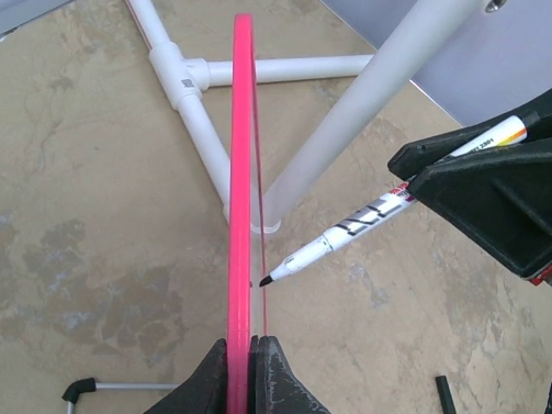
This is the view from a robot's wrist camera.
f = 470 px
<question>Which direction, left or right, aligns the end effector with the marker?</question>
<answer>Right</answer>
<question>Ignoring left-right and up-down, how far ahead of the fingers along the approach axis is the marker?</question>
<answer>8.8 centimetres</answer>
